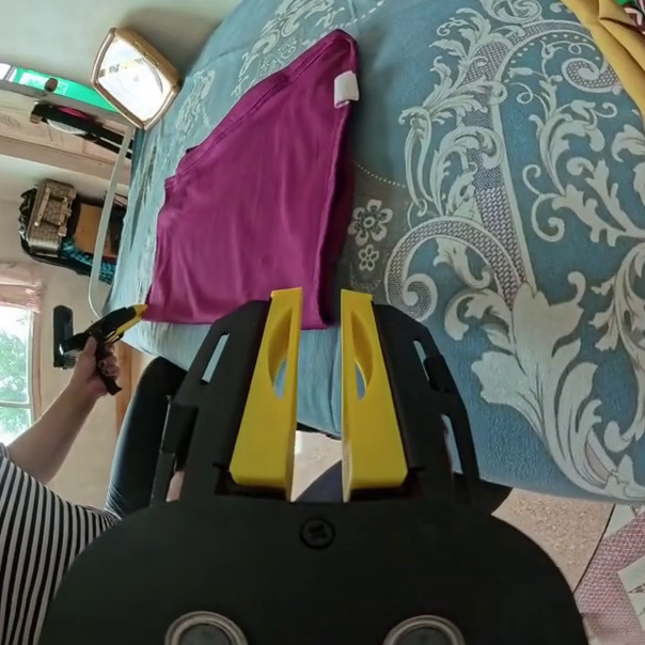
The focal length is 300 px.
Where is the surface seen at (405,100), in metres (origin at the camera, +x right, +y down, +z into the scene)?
(0.076, -0.198, 0.218)

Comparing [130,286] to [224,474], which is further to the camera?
[130,286]

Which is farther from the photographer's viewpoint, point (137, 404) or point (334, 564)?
point (137, 404)

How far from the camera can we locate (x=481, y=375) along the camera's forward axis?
16.5 centimetres

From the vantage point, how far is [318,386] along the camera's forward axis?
26.1cm

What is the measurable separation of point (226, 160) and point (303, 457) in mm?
1029

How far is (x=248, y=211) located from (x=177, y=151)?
0.556 m

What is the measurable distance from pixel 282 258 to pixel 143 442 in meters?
0.454

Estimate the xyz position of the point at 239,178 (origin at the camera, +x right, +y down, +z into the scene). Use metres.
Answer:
(-0.123, -0.211, 0.401)

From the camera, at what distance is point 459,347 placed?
17.7 centimetres

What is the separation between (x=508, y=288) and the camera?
158 mm

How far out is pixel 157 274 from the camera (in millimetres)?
583

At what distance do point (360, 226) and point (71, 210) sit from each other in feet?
9.095

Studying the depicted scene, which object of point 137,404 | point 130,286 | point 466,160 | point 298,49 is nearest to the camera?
point 466,160

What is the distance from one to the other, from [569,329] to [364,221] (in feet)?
0.576

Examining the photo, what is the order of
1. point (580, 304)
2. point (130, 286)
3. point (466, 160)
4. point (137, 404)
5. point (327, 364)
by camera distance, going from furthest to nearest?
point (130, 286) > point (137, 404) > point (327, 364) > point (466, 160) > point (580, 304)

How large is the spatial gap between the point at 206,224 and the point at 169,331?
215mm

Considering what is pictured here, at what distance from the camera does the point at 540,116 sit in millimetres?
140

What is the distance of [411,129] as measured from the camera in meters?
0.214

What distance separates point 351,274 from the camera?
245mm

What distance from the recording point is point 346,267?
0.821 ft

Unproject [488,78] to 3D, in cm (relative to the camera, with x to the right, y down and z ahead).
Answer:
(13.3, -18.9, 16.4)

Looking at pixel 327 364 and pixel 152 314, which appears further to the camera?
pixel 152 314
